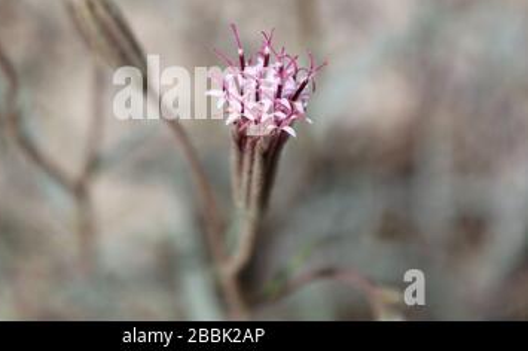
- the pink flower head at pixel (265, 89) / the dried seed pod at pixel (106, 29) distance (mm): 22
- the surface at (272, 247) distance from the surface at (127, 258) (mm): 25
- depth at the dried seed pod at pixel (106, 29) (mm): 158
- closer to camera (the pink flower head at pixel (265, 89) vs the surface at (467, 145)): pink flower head at pixel (265, 89)
- the surface at (127, 258) camera depth (mm): 225
- distance from camera to the surface at (451, 165) (mm): 226
- 3D distance between the surface at (451, 165) and the surface at (467, 145) (mm): 6
